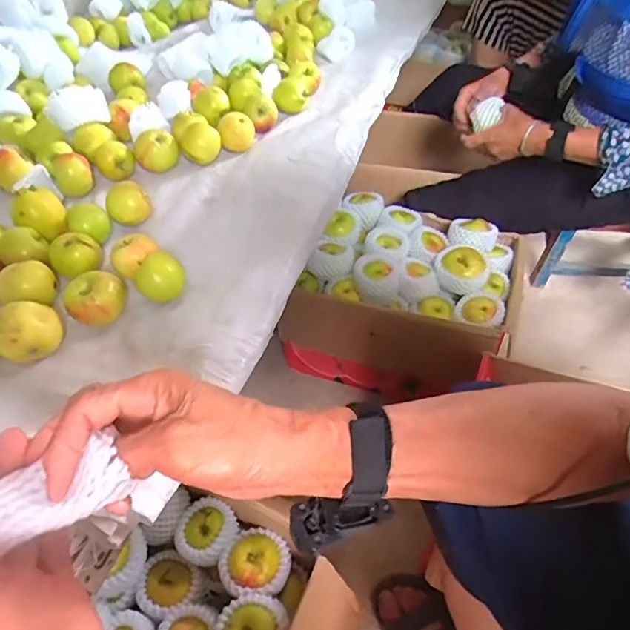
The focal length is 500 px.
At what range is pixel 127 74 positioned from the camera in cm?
98.1

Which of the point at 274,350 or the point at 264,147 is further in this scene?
the point at 274,350

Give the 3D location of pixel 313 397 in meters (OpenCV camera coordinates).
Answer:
(-0.002, 0.171, 1.026)

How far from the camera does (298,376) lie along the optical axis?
3.331ft

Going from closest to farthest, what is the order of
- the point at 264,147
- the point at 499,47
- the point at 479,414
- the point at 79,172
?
1. the point at 479,414
2. the point at 79,172
3. the point at 264,147
4. the point at 499,47

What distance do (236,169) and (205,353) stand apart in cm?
37.8

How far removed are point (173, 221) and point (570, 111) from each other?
0.72m

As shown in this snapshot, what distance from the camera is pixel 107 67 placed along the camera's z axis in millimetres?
1014

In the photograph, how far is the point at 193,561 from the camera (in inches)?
23.50

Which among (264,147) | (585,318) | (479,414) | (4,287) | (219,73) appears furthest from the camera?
(585,318)

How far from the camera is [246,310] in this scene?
59.0 cm

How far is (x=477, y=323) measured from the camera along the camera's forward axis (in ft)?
2.59

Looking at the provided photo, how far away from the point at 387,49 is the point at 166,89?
48.0cm

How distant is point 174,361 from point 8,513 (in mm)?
296

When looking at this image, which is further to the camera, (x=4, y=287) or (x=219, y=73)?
(x=219, y=73)

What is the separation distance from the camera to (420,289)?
85.0 centimetres

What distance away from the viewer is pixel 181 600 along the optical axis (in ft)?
1.93

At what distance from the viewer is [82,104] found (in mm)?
796

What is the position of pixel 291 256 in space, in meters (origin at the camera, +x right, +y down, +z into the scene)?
(-0.031, -0.077, 0.660)

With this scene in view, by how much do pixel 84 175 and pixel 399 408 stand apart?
651 mm

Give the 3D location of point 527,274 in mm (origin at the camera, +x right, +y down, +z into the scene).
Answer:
(519, -99, 1211)

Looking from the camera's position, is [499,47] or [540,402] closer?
[540,402]

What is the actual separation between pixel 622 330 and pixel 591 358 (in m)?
0.11
